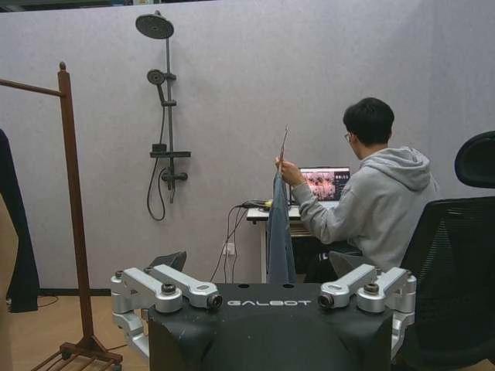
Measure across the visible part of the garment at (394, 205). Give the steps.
Physical size ~ 51.8 cm
Edges: (318, 238), (438, 187)
Apparent size = sqrt((438 - 318)**2 + (238 - 187)**2) = 130 px
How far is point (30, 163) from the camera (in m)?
2.364
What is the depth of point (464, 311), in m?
1.041
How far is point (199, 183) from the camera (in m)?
2.265
